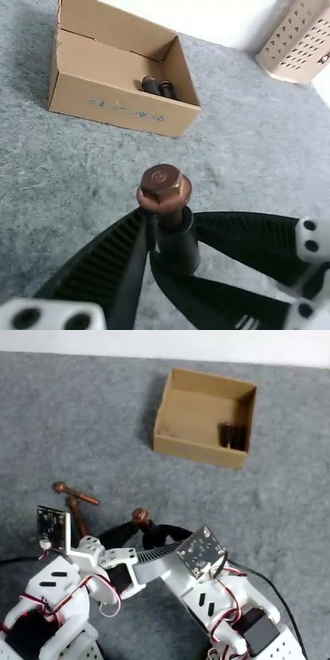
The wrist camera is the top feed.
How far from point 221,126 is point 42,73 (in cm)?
23.6

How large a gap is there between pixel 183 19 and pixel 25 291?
496 mm

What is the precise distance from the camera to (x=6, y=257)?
21.7 cm

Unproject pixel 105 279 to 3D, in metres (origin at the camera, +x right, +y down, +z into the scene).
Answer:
(-0.017, 0.032, 0.088)

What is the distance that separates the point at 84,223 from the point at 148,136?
0.135m

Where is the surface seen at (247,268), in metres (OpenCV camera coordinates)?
(0.082, 0.103, 0.307)

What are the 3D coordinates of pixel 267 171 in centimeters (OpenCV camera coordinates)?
(13.9, 0.9, 42.0)

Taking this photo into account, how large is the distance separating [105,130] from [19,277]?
6.45 inches

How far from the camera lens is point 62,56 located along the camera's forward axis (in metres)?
0.364

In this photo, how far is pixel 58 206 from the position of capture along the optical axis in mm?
254

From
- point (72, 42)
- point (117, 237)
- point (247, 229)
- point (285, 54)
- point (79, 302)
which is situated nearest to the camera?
point (79, 302)

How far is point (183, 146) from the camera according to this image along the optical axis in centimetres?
37.1

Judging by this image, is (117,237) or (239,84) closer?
(117,237)

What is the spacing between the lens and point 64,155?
11.28 inches

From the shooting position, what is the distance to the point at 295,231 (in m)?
0.141

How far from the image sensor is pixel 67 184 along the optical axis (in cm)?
27.0

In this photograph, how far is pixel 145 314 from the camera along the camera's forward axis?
23.7 cm

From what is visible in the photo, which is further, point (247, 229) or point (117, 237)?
point (247, 229)

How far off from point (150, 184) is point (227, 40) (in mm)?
591

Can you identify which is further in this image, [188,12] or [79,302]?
[188,12]

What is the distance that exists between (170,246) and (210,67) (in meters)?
0.448

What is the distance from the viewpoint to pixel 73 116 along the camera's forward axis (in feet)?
1.047

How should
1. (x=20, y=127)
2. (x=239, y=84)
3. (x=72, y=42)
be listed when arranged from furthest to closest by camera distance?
(x=239, y=84)
(x=72, y=42)
(x=20, y=127)
